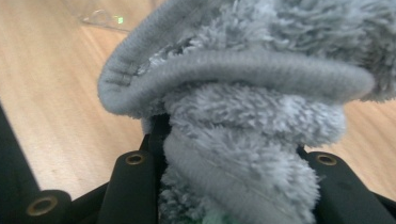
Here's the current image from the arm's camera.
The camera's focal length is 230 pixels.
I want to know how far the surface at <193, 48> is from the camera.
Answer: around 6.8 cm
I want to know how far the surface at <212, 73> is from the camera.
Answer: around 6.5 cm
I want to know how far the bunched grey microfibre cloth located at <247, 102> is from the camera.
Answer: around 6.3 cm
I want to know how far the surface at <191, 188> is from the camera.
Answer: around 7.1 cm
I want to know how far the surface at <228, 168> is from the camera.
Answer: around 6.3 cm
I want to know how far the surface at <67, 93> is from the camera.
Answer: around 18.4 cm
